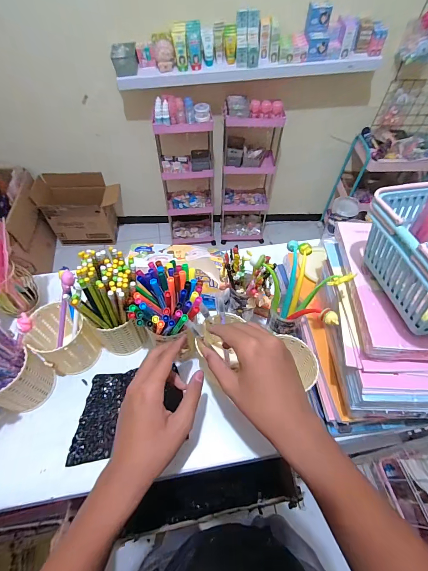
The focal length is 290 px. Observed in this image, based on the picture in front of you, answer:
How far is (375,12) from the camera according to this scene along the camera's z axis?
50.77 inches

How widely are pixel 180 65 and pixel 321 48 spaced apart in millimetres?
605

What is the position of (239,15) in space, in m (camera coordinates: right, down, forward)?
(0.108, -1.128, 1.223)

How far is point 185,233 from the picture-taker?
204.2 cm

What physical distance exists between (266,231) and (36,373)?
1933 mm

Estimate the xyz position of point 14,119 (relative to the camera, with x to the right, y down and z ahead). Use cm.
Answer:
(-127.4, -106.4, 187.0)

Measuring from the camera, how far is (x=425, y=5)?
3.930 feet

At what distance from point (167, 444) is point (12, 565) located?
18.28 inches

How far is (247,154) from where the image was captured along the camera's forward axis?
5.321 feet

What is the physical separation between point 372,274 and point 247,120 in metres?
1.333

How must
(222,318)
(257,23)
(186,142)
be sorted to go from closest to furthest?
(222,318)
(257,23)
(186,142)

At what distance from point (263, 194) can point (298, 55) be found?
0.745 m

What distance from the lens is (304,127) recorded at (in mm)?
1710

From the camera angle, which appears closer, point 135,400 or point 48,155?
point 135,400

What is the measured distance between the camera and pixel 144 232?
2163 mm

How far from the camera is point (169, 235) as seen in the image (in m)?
2.079

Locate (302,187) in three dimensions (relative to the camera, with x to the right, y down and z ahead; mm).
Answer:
(587, -647, 1937)

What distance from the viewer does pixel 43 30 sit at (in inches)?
62.50

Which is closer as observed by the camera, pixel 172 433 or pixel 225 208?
pixel 172 433

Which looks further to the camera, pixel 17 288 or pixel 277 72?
pixel 277 72

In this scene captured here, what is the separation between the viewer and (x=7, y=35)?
62.85 inches

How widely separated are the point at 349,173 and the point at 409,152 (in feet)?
1.086

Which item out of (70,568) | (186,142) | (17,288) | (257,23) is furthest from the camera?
(186,142)
